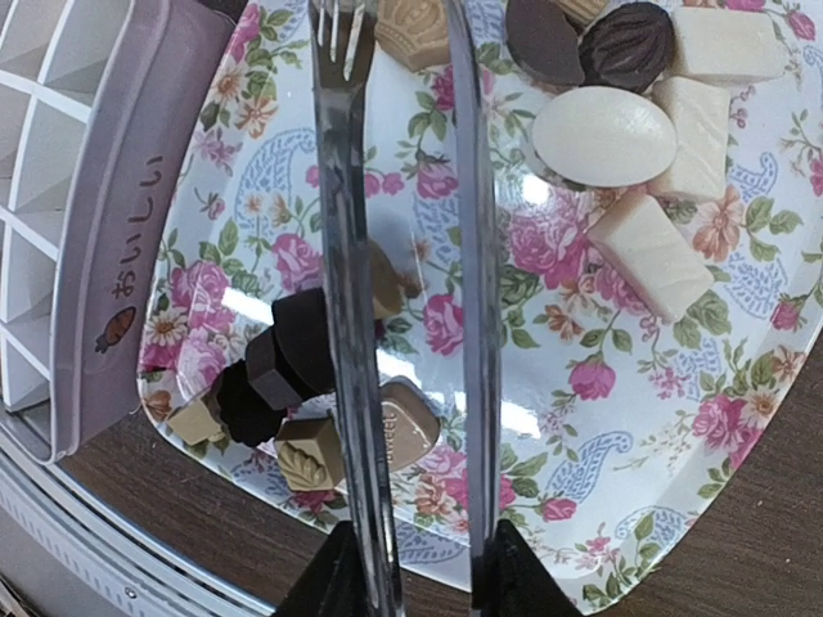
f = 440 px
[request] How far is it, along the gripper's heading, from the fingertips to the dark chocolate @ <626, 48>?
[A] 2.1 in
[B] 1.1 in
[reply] A
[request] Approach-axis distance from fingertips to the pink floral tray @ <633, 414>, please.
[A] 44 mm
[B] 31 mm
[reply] A
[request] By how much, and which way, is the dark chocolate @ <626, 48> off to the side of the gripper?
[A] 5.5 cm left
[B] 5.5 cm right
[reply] B
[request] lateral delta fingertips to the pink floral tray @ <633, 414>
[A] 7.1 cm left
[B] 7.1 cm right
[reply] B
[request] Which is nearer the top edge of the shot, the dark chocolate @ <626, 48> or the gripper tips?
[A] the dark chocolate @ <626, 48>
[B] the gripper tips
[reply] A
